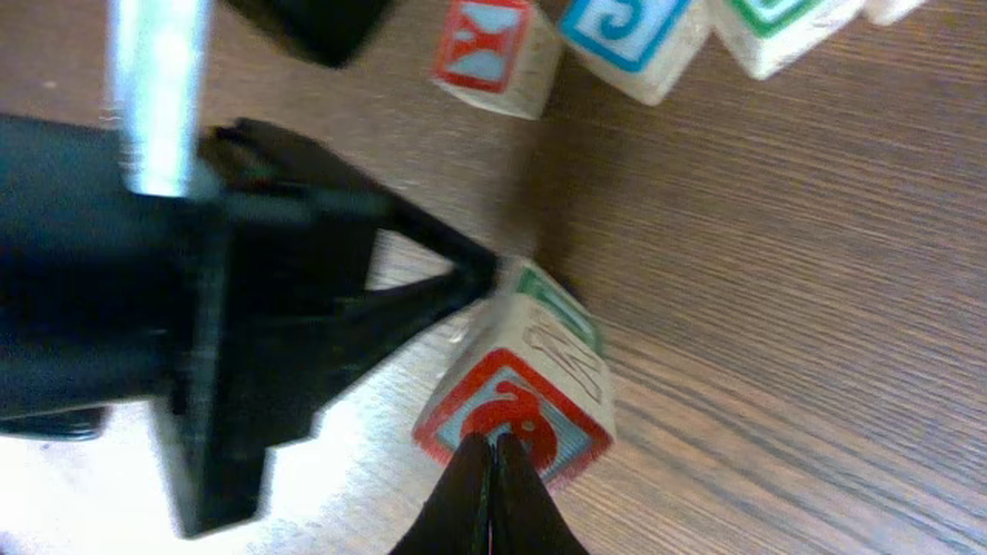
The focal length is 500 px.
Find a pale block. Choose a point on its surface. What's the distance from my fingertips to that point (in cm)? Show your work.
Where the fingertips would meet: at (488, 459), depth ≈ 9.5 cm
Pale block: at (501, 40), depth ≈ 16.0 cm
Forward = object depth − fingertip depth = 16.0 − 9.5 = 6.5 cm
Right of the fingertips ≈ 0.4 cm
Down from the fingertips ≈ -11.0 cm
Straight-line distance = √(forward² + right² + down²) = √(6.5² + 0.4² + (-11.0)²) = 12.8 cm
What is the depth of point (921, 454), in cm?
13.9
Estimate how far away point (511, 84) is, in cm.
16.1
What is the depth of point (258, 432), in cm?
8.9
